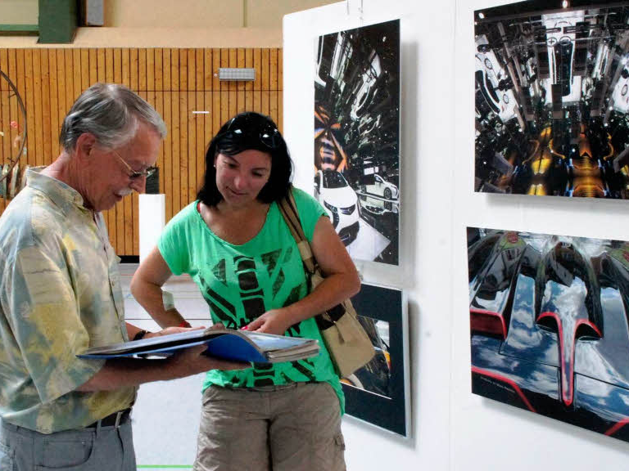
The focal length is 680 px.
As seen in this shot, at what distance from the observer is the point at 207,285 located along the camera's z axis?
199 cm

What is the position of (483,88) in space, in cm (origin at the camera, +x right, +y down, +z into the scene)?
(58, -50, 233)

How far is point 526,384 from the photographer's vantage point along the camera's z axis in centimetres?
228

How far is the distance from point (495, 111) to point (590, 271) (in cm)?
62

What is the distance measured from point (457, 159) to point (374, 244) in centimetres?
53

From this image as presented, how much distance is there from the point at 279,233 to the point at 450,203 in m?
0.82

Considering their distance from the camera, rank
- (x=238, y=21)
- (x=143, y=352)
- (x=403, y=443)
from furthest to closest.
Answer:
(x=238, y=21) > (x=403, y=443) > (x=143, y=352)

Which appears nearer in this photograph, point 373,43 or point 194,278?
point 194,278

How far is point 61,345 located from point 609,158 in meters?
1.57

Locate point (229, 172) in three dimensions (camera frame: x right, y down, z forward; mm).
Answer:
(-241, -180, 1942)

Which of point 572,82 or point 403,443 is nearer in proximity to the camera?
point 572,82

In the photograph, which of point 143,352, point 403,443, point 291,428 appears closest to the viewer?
point 143,352

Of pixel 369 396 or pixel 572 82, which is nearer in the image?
pixel 572 82

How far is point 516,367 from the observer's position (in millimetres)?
2308

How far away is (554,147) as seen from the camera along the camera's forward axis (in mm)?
2125

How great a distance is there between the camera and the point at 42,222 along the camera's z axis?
1.24 m

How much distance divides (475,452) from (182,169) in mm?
9543

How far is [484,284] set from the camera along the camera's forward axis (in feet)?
7.83

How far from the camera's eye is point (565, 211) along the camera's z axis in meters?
2.15

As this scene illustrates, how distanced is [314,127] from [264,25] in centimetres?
886

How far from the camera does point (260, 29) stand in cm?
1118

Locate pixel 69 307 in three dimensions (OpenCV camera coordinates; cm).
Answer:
(-43, 13, 121)

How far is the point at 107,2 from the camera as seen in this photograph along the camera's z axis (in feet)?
37.6
